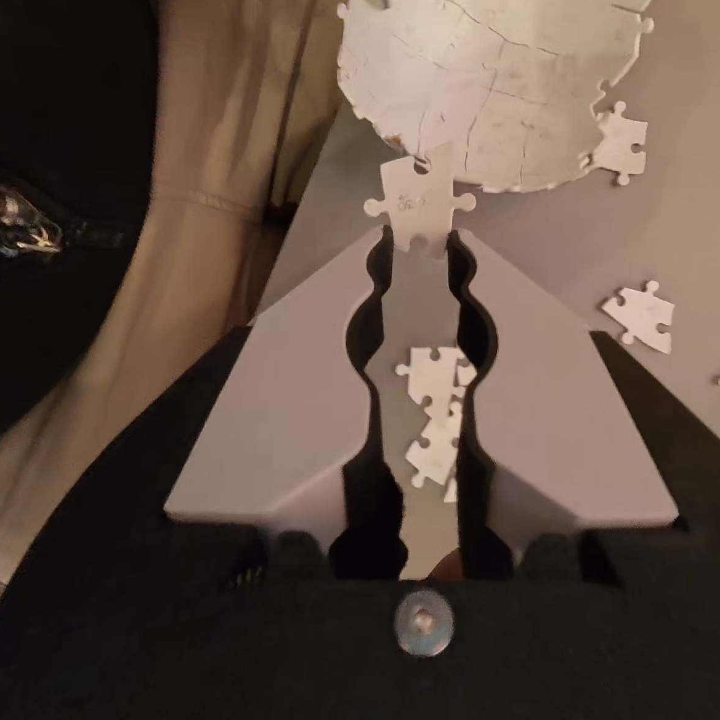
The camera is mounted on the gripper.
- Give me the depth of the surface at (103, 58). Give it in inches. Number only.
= 7.9
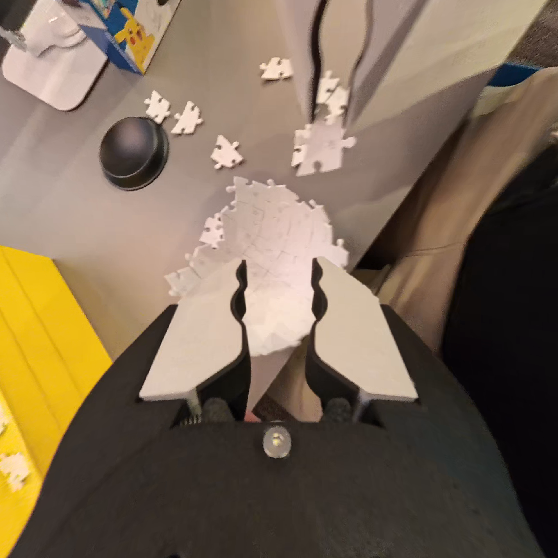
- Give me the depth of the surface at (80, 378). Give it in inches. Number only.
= 8.2
